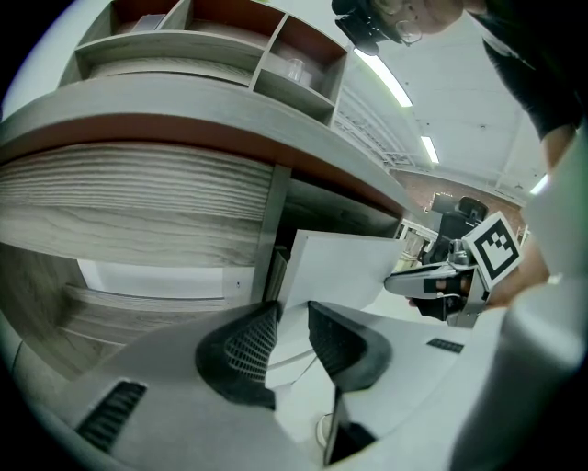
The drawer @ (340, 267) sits 111 mm from the camera.
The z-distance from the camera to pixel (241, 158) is 66 mm.
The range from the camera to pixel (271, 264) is 104 mm.
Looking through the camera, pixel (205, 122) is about 27 mm away.
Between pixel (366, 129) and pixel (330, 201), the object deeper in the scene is pixel (366, 129).
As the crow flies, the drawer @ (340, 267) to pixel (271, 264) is 57 mm.
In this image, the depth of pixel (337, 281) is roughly 116 mm.
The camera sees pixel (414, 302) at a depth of 161 mm.
